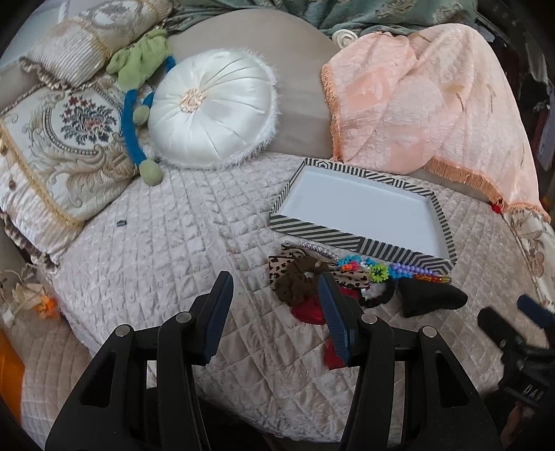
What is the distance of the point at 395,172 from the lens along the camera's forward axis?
52.8 cm

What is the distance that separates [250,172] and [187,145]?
0.578ft

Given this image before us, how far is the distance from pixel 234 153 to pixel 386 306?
0.455 metres

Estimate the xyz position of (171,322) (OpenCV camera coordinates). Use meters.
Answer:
(-0.040, 0.037, 0.070)

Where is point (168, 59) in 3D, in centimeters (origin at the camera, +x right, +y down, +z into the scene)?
(-38.5, -60.9, 52.1)

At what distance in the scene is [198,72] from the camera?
0.434 metres

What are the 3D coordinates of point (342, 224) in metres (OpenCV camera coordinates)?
(0.119, -0.006, 0.366)

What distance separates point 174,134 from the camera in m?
0.474

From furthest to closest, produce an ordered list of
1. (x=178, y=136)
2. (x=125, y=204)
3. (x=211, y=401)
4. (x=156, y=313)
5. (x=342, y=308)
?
1. (x=178, y=136)
2. (x=125, y=204)
3. (x=156, y=313)
4. (x=211, y=401)
5. (x=342, y=308)

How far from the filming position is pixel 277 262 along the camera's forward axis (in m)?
0.286

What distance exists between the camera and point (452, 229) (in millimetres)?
362

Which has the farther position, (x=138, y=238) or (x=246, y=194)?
(x=246, y=194)

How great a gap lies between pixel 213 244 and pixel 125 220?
0.239m

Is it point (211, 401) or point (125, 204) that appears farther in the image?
point (125, 204)

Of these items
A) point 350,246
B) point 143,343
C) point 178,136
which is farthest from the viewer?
point 178,136

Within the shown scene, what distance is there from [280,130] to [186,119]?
0.281 m

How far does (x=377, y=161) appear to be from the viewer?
0.529 meters

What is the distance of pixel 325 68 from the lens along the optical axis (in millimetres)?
461

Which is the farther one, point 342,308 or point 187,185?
point 187,185

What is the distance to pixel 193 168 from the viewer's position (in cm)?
52.4

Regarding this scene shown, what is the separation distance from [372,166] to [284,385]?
555 mm

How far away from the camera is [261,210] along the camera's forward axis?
0.403 meters

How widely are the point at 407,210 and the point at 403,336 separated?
1.371ft
